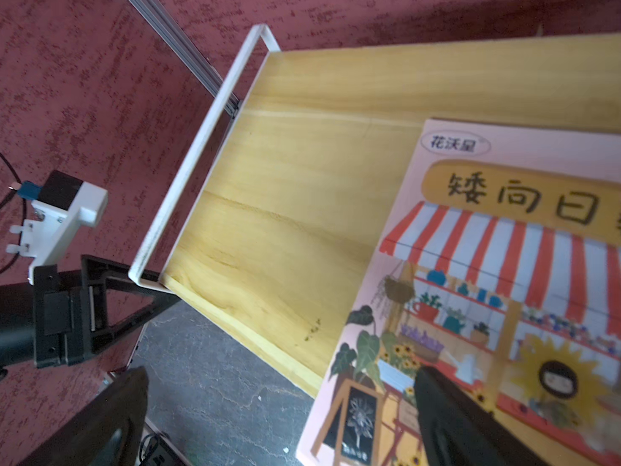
### Which is farther away in this picture, the spot at pixel 74,61 or the spot at pixel 576,185?
The spot at pixel 74,61.

### How far away does the spot at pixel 347,446 sit from the point where this was shot?
129mm.

### What's the camera depth reading for the spot at pixel 100,451?
71mm.

